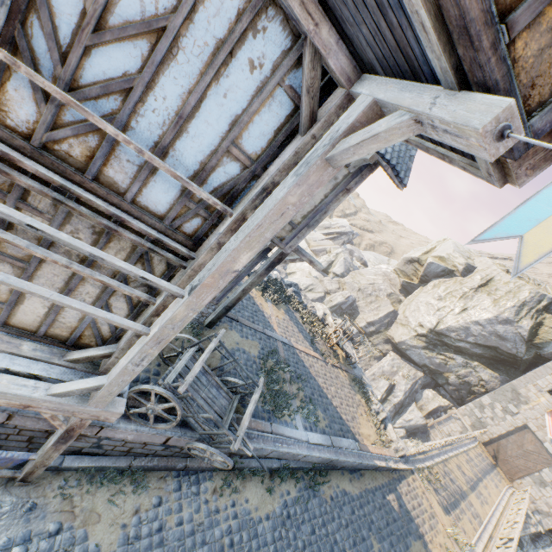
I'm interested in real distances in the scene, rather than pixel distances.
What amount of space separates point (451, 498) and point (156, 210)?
723 inches

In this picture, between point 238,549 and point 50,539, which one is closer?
point 50,539

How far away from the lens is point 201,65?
279cm

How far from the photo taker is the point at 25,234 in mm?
3504

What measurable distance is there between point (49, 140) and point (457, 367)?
34.7 metres

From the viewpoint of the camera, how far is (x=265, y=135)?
10.9 ft

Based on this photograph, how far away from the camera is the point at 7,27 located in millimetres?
2357

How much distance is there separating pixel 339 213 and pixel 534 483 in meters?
50.0

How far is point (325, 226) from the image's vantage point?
47125 millimetres

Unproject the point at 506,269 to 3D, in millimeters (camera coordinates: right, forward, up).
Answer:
(26698, 31938, 749)

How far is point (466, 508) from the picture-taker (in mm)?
13859

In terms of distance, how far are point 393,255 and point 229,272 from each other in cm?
6415

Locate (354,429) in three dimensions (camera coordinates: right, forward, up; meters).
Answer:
(3.31, 11.57, -6.45)

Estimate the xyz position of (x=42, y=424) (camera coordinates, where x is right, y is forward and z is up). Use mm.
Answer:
(-4118, 4871, -2626)

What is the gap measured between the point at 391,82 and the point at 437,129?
0.80m

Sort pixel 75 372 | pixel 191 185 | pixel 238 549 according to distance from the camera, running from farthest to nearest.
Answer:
pixel 238 549, pixel 75 372, pixel 191 185

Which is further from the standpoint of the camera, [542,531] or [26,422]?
[542,531]

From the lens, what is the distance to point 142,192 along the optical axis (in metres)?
3.46

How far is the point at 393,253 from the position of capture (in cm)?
6219

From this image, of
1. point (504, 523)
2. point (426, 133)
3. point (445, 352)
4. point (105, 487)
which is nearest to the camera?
point (426, 133)

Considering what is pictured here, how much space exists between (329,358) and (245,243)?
12.6m

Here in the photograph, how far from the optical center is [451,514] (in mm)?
12398
